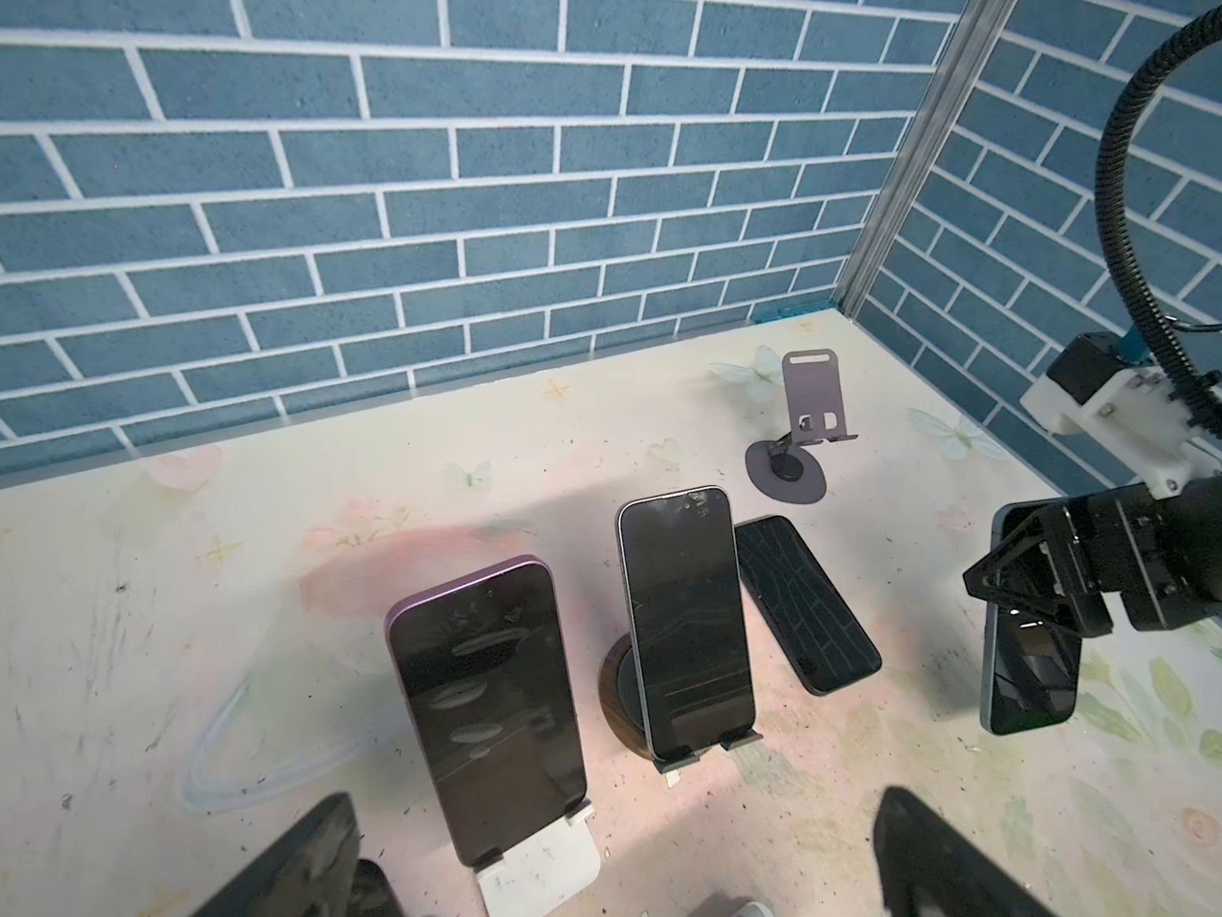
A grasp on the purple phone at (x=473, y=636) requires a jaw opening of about 69 millimetres.
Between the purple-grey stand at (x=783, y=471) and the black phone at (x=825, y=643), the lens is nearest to the black phone.
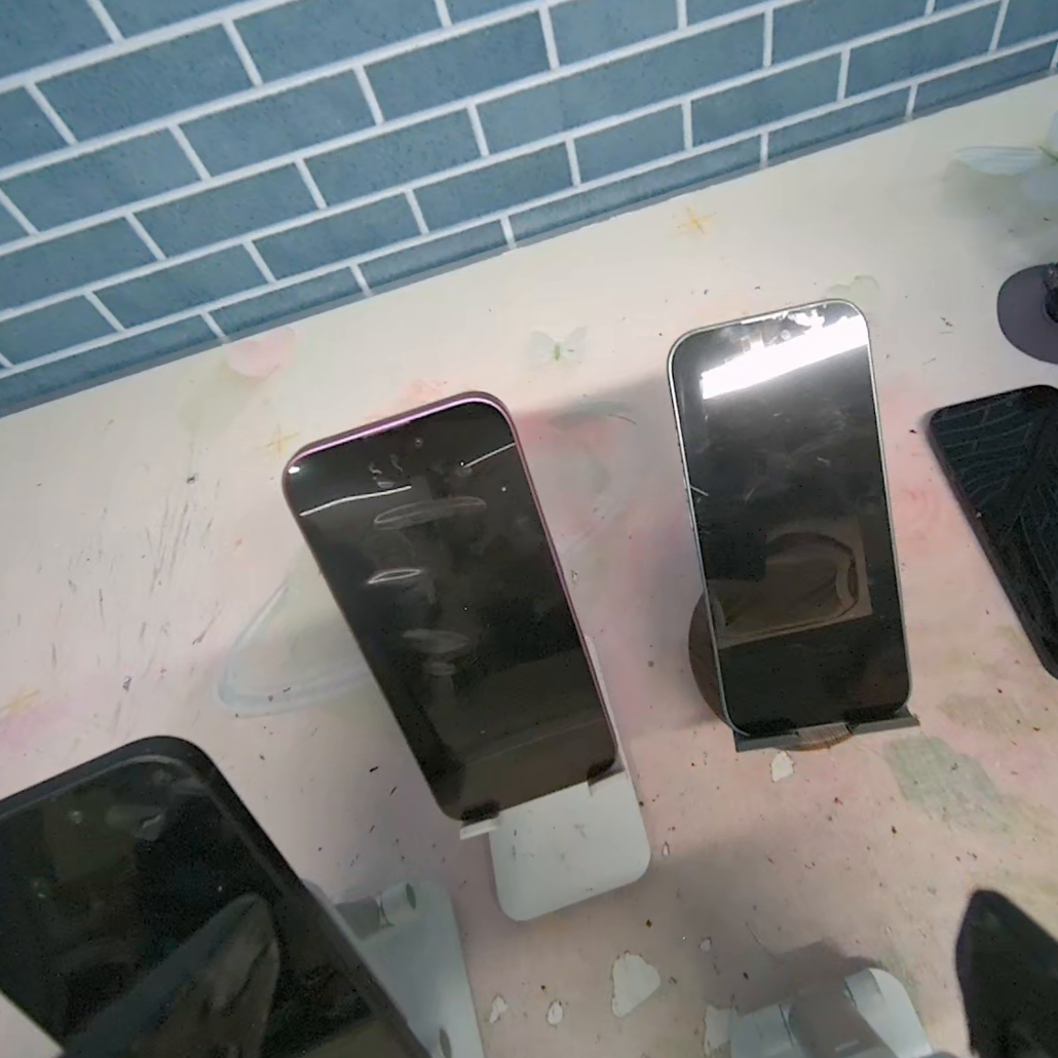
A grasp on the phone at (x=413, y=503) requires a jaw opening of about 70 millimetres.
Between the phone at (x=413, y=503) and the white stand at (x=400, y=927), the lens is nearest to the phone.
